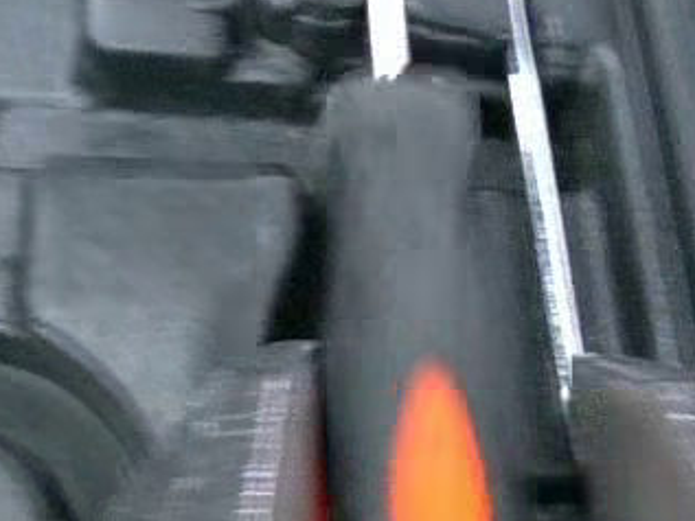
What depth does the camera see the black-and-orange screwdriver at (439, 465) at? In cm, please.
About 9.8 cm
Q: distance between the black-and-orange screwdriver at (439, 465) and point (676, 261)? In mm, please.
About 49 mm
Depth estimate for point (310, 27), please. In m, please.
About 0.132 m
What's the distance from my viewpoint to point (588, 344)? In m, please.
About 0.119 m
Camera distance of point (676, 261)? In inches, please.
About 4.8 in
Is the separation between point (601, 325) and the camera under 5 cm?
Nope
